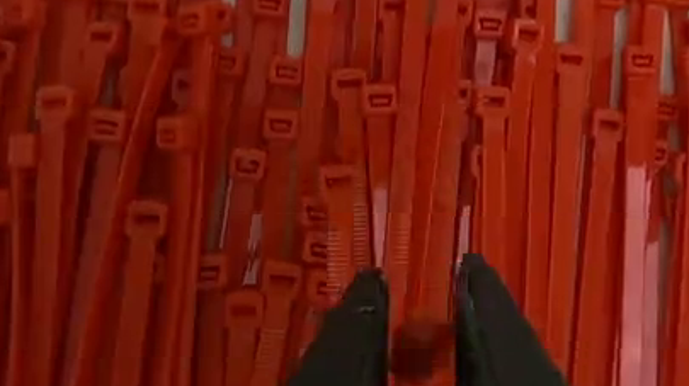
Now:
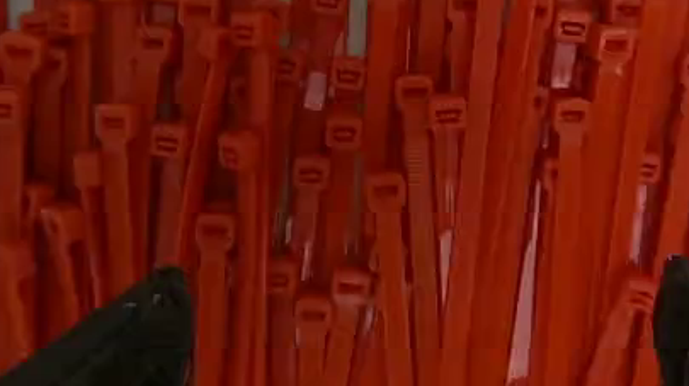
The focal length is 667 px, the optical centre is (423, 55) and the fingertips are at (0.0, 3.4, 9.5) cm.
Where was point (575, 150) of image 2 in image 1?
[498, 134]
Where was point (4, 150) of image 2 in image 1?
out of view
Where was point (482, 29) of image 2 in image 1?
[410, 27]
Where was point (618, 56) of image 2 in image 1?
[531, 46]
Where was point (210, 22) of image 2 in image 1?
[157, 15]
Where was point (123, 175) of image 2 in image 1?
[58, 155]
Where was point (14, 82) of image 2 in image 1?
out of view
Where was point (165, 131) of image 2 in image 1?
[105, 115]
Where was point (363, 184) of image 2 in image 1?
[298, 174]
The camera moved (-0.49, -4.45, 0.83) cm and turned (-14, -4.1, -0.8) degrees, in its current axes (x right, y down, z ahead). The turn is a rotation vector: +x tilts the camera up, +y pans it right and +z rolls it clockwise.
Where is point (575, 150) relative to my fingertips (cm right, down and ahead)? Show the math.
In image 1: (498, 134)
Lens distortion: small
Corrected for the turn = (498, 134) rotated by (14, 4.1, 0.8) degrees = (547, -28)
Parallax in y = -28 - 150 = -178 px
Pixels from centre = -28 - 55 = -83 px
Depth = (focal length * move down - pixels from centre * move ahead) / parallax = (667 * (-4.45) - (-83) * 0.83) / (-178) = (-2968.15 - (-68.89)) / (-178) = -2899.26 / (-178) = 16.3 cm
Right of the camera = (x - centre x) * depth / focal length = (575 - 423) * 16.3 / 667 = 3.7 cm
Down from the camera = (y - centre y) * depth / focal length = (150 - 55) * 16.3 / 667 = 2.3 cm
Offset = (right, down, depth) - fingertips = (3.7, 2.3, 16.3) - (0.0, 3.4, 9.5) = (3.7, -1.1, 6.8) cm
Between the fingers? no
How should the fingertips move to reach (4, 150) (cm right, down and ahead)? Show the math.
In image 1: out of view, so can't triangulate
Estimated depth: about 15.4 cm
Right of the camera = (x - centre x) * depth / focal length = (4 - 423) * 15.4 / 667 = -9.7 cm
Down from the camera = (y - centre y) * depth / focal length = (150 - 55) * 15.4 / 667 = 2.2 cm
Offset = (right, down, depth) - fingertips = (-9.7, 2.2, 15.4) - (0.0, 3.4, 9.5) = (-9.7, -1.2, 5.9) cm
Between the fingers? no
